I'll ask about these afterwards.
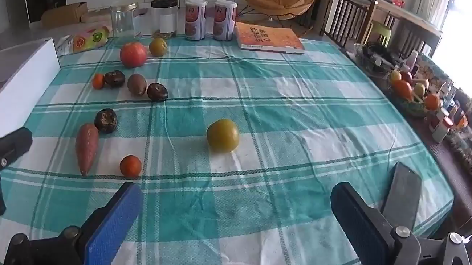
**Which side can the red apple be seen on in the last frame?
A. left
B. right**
A

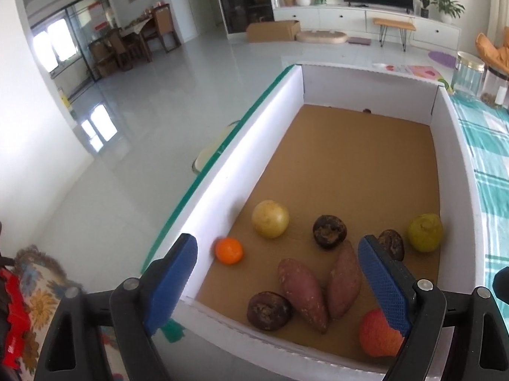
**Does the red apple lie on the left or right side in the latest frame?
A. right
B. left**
A

